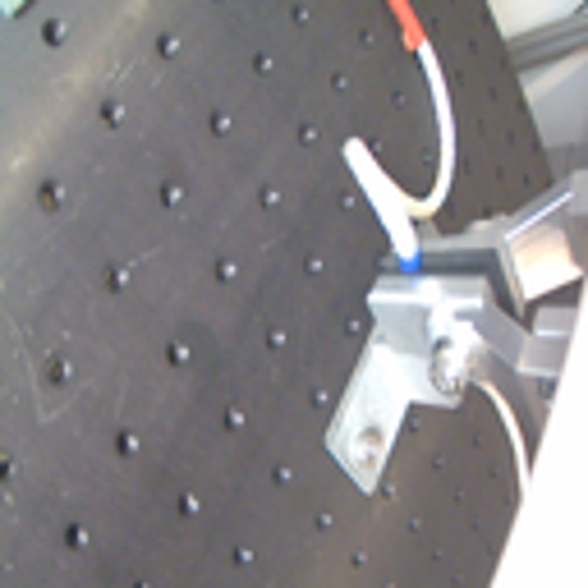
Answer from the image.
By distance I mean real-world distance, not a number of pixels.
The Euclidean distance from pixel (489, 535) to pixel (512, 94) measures 19.3 centimetres.
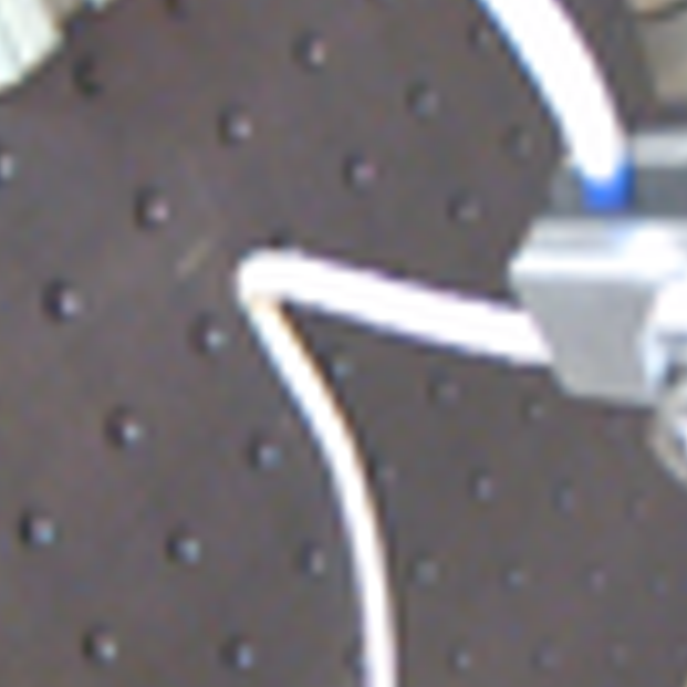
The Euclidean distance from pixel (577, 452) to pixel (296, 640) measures 10.1 centimetres.
